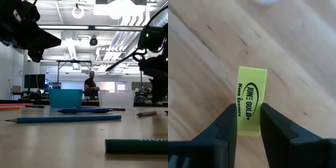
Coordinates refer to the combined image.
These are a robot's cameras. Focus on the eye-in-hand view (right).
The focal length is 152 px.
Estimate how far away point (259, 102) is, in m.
0.103
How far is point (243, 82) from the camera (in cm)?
10.5
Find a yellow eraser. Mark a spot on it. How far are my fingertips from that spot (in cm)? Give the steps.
Where the fingertips would meet: pixel (250, 109), depth ≈ 10.9 cm
Yellow eraser: pixel (251, 101), depth ≈ 10.3 cm
Forward = object depth - fingertip depth = 10.3 - 10.9 = -0.6 cm
Right of the fingertips ≈ 0.1 cm
Down from the fingertips ≈ -0.7 cm
Straight-line distance = √(forward² + right² + down²) = √((-0.6)² + 0.1² + (-0.7)²) = 0.9 cm
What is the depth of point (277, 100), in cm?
13.1
